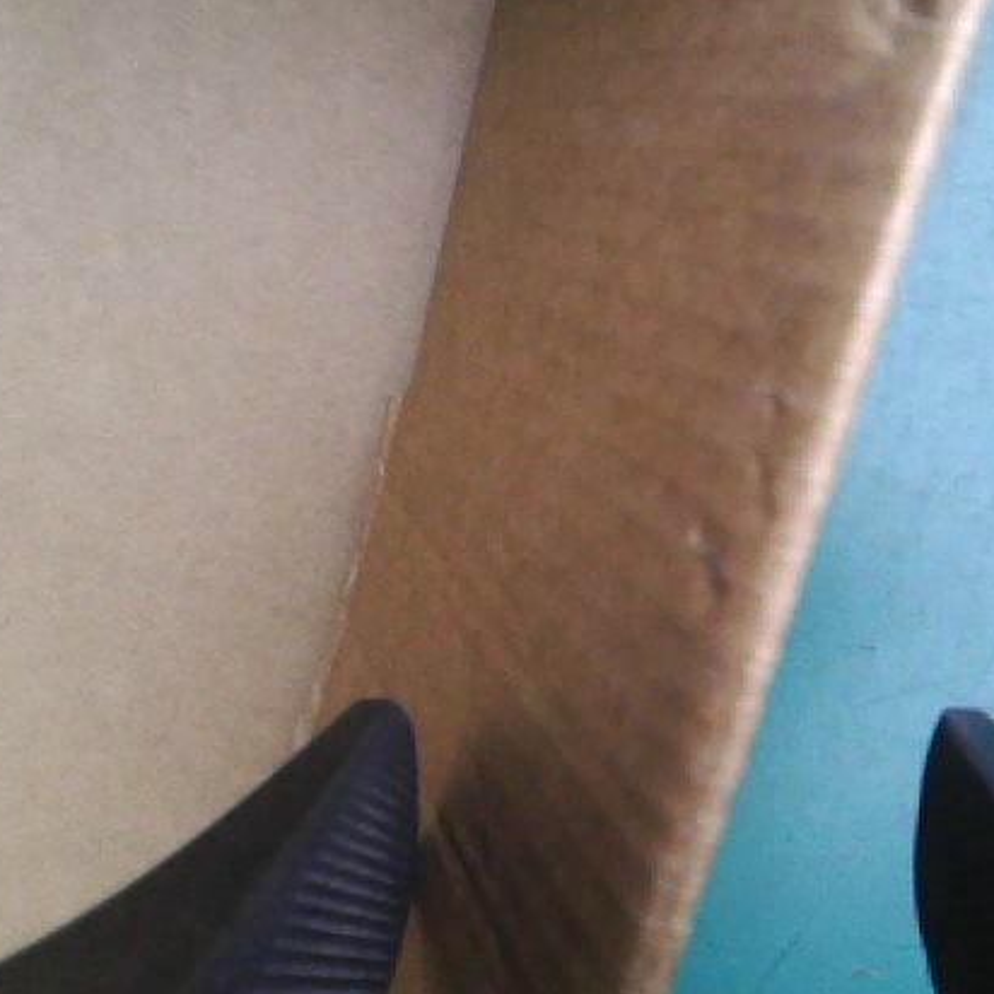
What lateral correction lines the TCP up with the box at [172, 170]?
0.076 m left
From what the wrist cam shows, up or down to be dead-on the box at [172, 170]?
up
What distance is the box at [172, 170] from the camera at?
about 0.185 m
